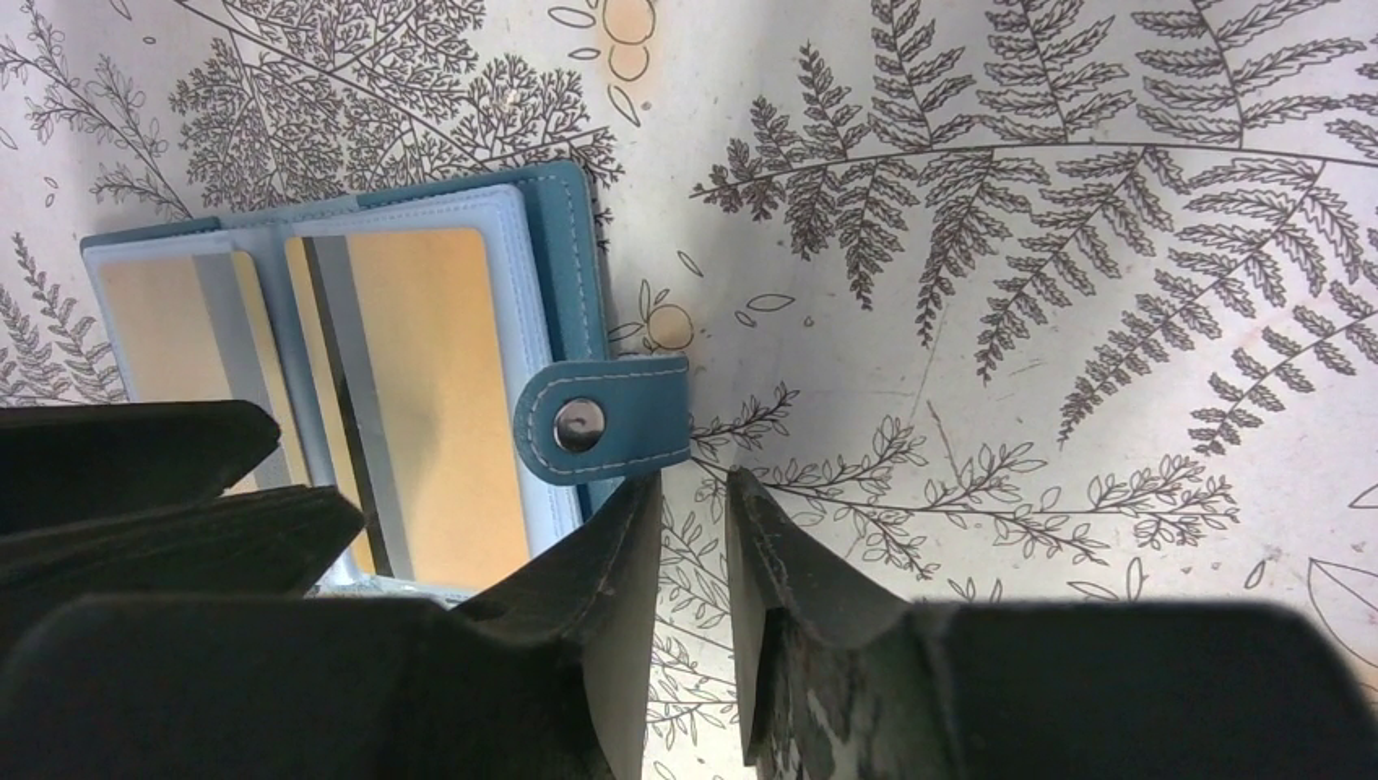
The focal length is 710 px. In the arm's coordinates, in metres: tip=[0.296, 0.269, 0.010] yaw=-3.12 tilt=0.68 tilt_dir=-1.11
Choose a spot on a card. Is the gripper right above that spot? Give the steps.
Card: pixel (394, 288)
Spot straight below the gripper: (699, 475)
Error right in the image ≈ -0.065 m
Error up in the image ≈ 0.040 m
Image right, in the arm's axes = (cos(yaw), sin(yaw)) = (cos(-3.12), sin(-3.12)) = (-1.000, -0.022)
Image up, in the arm's axes = (-sin(yaw), cos(yaw)) = (0.022, -1.000)
Move = error right × image right + error up × image up = -0.065 × (-1.000, -0.022) + 0.040 × (0.022, -1.000) = (0.066, -0.039) m
New position = tip + move = (0.296, 0.269) + (0.066, -0.039) = (0.362, 0.230) m
Length of the move = √(0.066² + (-0.039)²) = 0.077 m
Lined up (within 0.02 m)? 0.077 ≥ 0.02, so no
